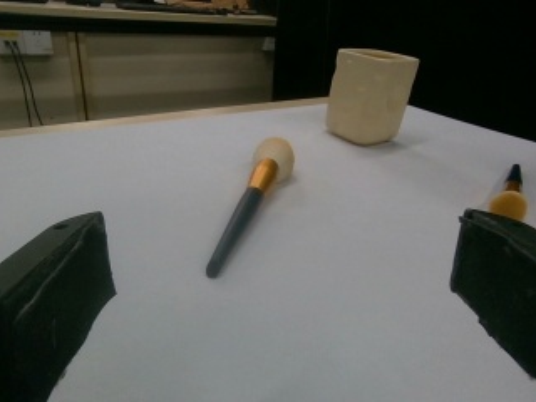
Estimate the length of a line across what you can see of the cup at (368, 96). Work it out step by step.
Actual span ≈ 9.7 cm
Opposite edges: (330, 89), (406, 104)
Span in pixels = sqrt((406 - 330)^2 + (104 - 89)^2) = 77 px
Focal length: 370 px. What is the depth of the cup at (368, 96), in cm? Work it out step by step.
Depth = focal length * actual span / span in pixels = 370 * 9.7 / 77 = 46.6 cm
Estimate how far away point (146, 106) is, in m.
1.603
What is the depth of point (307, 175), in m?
0.380
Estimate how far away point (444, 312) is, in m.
0.223
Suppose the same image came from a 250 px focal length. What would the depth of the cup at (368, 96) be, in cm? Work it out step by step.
Depth = focal length * actual span / span in pixels = 250 * 9.7 / 77 = 31.5 cm
